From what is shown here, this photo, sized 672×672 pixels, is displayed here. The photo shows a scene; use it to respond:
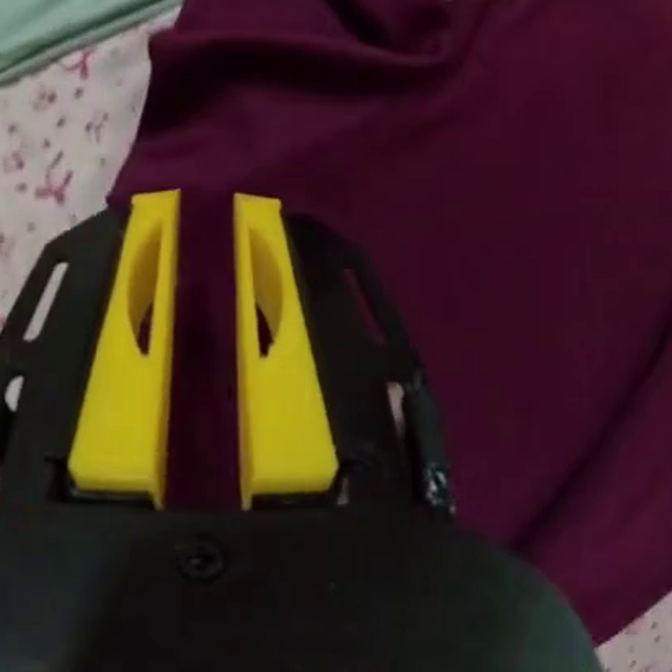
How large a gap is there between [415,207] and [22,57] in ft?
0.79

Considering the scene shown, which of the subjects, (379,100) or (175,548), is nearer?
(175,548)

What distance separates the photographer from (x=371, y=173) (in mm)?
212

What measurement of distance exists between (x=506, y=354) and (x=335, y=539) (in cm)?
17.7

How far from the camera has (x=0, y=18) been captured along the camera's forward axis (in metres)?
0.18

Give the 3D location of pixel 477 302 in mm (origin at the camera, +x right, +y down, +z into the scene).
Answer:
(66, -13, 216)

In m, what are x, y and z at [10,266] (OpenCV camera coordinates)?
(-0.167, -0.028, 0.196)

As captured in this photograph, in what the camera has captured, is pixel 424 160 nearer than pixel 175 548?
No

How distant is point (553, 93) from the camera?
0.761 ft

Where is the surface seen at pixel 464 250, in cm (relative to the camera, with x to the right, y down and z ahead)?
(6.2, -3.8, 21.8)

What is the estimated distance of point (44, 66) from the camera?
19.6 cm

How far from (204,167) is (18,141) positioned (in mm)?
116

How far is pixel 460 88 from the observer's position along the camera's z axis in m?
0.22

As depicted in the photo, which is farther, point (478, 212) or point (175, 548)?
point (478, 212)

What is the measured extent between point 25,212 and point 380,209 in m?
0.18

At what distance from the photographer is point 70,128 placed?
7.90 inches

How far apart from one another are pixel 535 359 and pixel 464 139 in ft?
0.37

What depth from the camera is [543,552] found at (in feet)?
0.70

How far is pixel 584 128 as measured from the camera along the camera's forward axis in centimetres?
23.3

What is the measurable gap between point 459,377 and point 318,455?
15.2cm

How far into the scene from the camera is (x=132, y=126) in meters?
0.20
